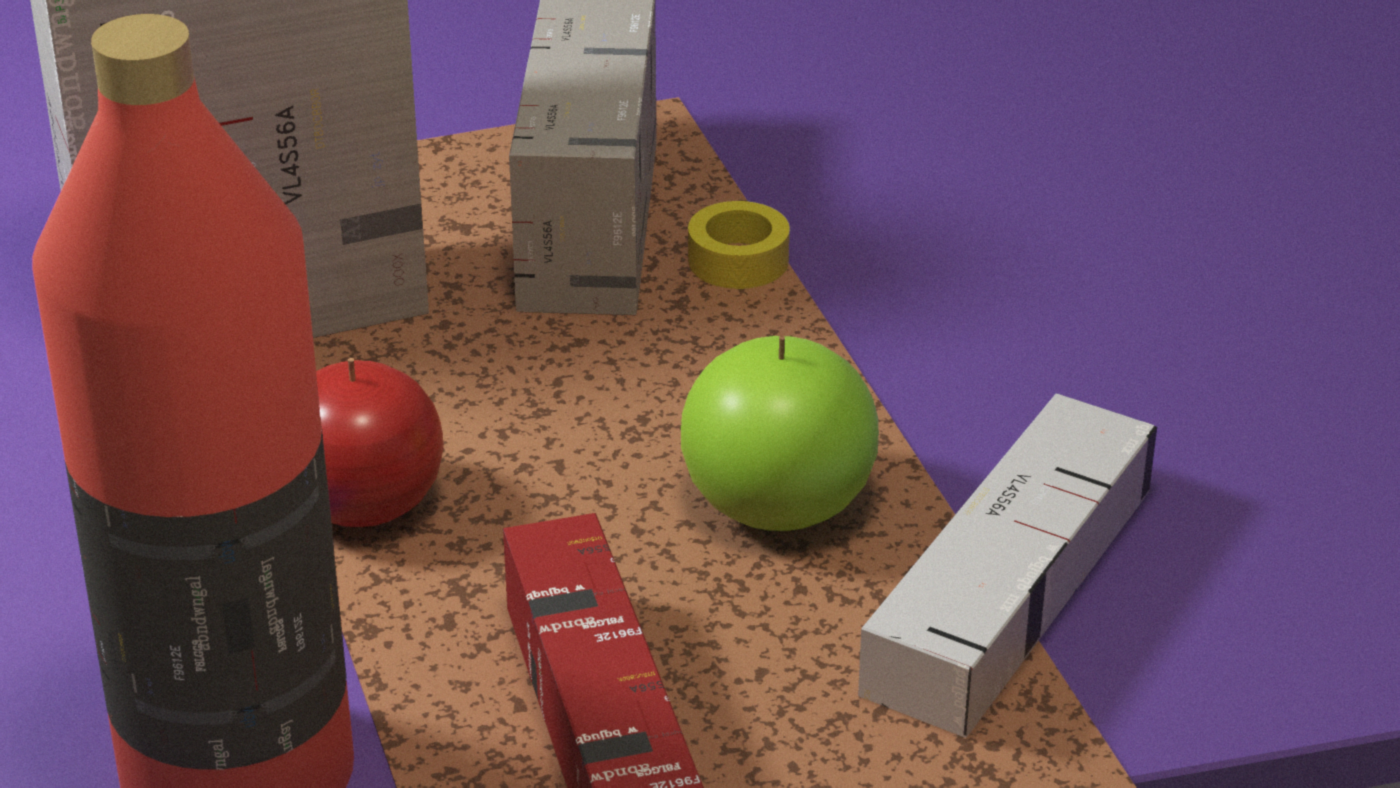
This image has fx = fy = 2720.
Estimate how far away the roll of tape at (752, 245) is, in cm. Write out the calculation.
Actual size: about 4.7 cm
Endpoints: (688, 245), (788, 245)
Size in pixels = 788 - 688 = 100 px
Distance = focal length * actual size / size in pixels = 2720 * 4.7 / 100 = 127.8 cm
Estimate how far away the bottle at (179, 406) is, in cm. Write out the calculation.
Actual size: about 8.6 cm
Endpoints: (58, 419), (317, 393)
Size in pixels = sqrt((317 - 58)^2 + (419 - 393)^2) = 260 px
Distance = focal length * actual size / size in pixels = 2720 * 8.6 / 260 = 90.0 cm
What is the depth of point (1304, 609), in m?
1.104
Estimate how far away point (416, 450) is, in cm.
111.3
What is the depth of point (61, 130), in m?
1.169
